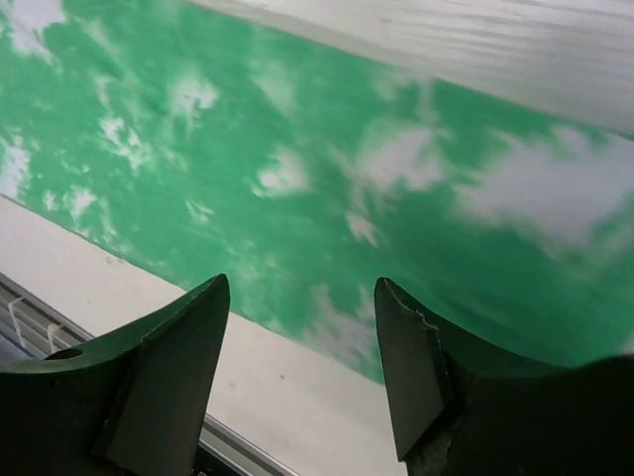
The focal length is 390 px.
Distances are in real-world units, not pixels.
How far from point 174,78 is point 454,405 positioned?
0.651 feet

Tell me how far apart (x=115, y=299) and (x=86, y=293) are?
1.60 inches

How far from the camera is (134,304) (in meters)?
0.302

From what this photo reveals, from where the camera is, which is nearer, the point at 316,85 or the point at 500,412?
the point at 500,412

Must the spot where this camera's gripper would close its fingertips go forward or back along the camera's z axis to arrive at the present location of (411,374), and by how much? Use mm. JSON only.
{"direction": "back", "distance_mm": 51}

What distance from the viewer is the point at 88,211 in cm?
28.2

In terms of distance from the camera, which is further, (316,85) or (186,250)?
(186,250)

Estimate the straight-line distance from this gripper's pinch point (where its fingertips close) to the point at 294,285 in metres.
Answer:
0.064

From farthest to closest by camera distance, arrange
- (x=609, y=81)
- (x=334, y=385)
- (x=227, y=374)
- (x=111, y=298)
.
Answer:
1. (x=111, y=298)
2. (x=227, y=374)
3. (x=334, y=385)
4. (x=609, y=81)

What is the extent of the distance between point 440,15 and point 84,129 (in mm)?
225

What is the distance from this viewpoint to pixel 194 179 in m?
0.219

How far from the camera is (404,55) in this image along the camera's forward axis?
0.472ft

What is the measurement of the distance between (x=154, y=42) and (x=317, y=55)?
95mm

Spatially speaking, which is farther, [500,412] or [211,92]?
[211,92]

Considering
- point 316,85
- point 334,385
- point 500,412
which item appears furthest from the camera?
point 334,385

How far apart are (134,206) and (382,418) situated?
0.669ft

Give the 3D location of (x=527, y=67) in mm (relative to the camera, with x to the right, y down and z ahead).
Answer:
(70, -59, 128)

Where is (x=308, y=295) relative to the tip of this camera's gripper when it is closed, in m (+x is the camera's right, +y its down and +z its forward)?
(0.002, 0.011, 0.061)

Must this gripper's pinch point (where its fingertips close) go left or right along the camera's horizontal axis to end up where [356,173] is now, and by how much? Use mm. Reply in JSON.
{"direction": "right", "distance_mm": 23}

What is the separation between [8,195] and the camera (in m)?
0.332

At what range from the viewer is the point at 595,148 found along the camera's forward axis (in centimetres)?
12.7

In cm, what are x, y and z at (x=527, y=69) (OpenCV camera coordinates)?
(7.0, -5.8, 12.8)

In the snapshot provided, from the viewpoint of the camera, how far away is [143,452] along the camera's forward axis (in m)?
0.080

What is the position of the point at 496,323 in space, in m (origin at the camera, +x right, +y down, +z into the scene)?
(0.078, 0.034, 0.167)

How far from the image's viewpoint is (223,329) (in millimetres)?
146

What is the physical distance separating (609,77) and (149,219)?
243 millimetres

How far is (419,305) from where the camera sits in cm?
11.4
